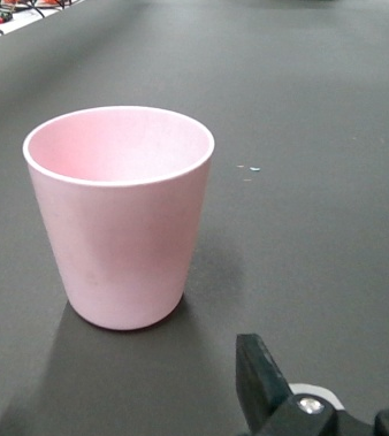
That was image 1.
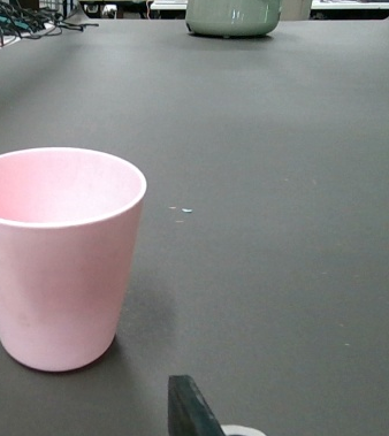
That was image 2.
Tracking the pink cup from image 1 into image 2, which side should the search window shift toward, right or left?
Left.
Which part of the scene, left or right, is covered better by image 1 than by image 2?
Left.
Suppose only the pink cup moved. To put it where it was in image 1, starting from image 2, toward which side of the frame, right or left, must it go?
Right.
